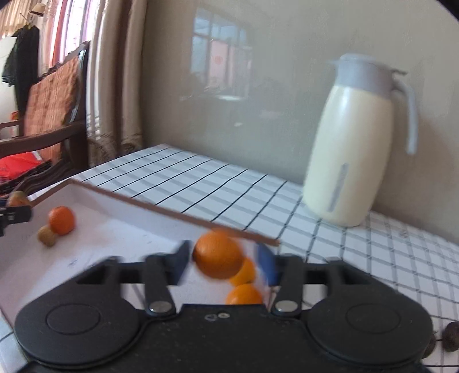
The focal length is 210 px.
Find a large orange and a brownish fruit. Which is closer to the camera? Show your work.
Large orange: pixel (217, 254), depth: about 12.2 cm
Brownish fruit: pixel (45, 235), depth: about 20.1 cm
Depths: 12.2 < 20.1
Answer: large orange
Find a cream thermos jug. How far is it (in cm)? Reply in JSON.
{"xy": [349, 155], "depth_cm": 26.4}
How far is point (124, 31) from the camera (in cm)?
44.4
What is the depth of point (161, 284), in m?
0.068
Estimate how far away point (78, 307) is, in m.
0.047
